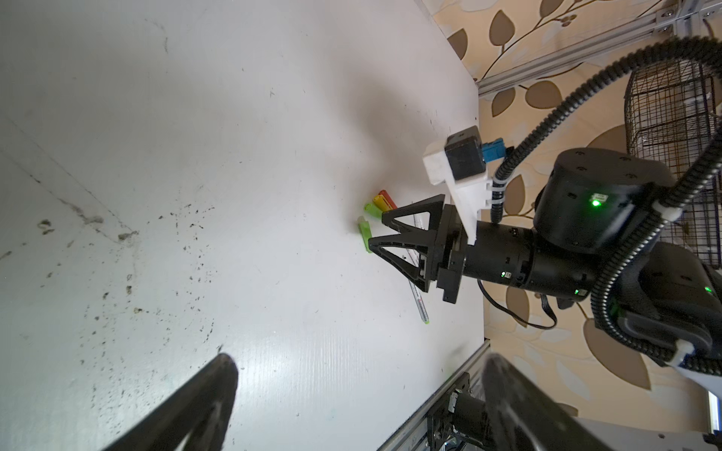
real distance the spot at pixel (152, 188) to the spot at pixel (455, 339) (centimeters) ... 58.3
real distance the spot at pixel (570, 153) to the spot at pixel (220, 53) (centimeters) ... 29.3
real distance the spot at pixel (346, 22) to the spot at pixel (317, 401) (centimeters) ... 42.4
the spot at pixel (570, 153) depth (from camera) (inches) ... 7.9
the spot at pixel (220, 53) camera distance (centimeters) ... 20.6
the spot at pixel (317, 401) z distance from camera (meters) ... 0.265
